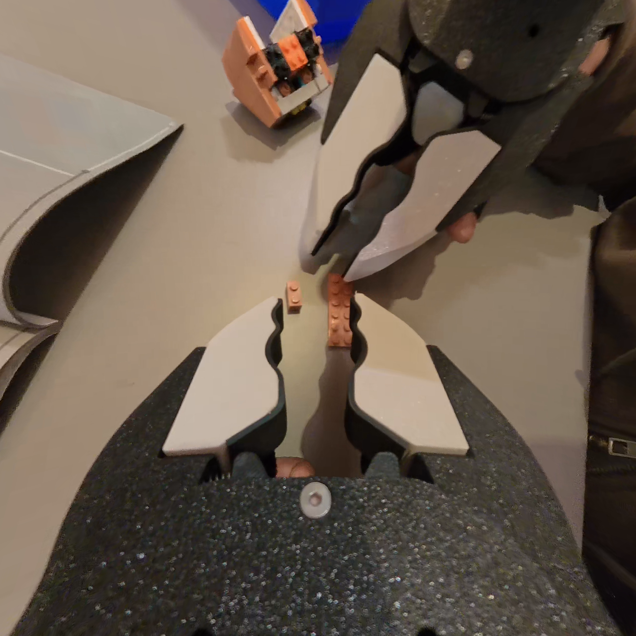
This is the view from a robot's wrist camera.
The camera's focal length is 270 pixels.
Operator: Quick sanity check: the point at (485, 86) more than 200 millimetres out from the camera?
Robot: No
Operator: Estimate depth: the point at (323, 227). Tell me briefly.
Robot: Maybe 146 millimetres.
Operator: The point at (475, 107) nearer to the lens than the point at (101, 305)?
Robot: Yes
